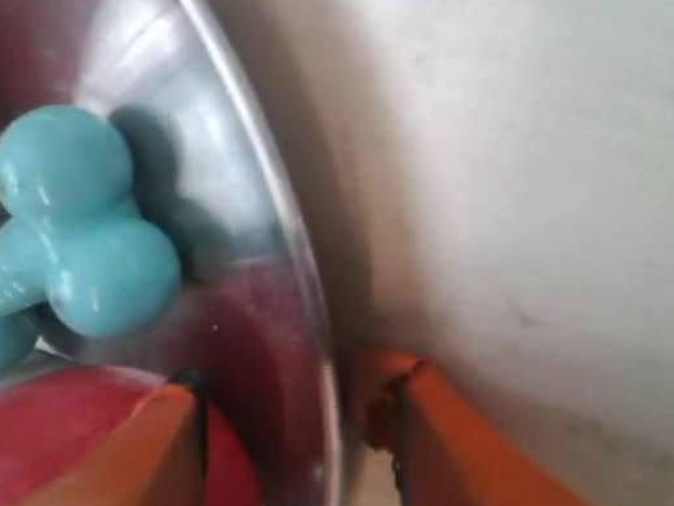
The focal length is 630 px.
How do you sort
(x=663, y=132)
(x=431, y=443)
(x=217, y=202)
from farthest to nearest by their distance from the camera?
1. (x=217, y=202)
2. (x=431, y=443)
3. (x=663, y=132)

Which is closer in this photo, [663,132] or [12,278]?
[663,132]

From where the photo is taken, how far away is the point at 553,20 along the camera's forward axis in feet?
0.253

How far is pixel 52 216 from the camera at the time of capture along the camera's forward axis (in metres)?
0.112

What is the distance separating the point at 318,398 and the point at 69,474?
0.050 meters

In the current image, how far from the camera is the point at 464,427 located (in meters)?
0.095

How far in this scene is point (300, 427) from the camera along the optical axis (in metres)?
0.126

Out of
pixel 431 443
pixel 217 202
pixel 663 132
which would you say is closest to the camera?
pixel 663 132

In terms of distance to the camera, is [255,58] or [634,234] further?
[255,58]

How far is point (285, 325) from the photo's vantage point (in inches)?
4.63

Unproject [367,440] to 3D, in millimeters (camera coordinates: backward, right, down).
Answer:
(-118, 6, 35)

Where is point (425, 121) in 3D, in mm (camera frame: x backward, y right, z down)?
(-93, 13, -19)

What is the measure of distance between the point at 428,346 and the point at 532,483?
3.1cm

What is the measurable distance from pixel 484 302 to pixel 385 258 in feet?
0.059

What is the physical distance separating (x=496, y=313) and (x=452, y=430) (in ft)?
0.062

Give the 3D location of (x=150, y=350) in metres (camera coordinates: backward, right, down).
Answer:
(-0.151, -0.045, 0.023)

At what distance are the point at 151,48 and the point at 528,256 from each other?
0.075 metres

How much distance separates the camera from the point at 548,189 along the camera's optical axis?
3.38 inches

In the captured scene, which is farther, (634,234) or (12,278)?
(12,278)

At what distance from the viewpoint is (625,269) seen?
0.084 meters

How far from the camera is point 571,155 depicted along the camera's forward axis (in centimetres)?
8.2

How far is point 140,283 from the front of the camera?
0.116 metres

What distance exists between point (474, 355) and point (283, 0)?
0.064 m
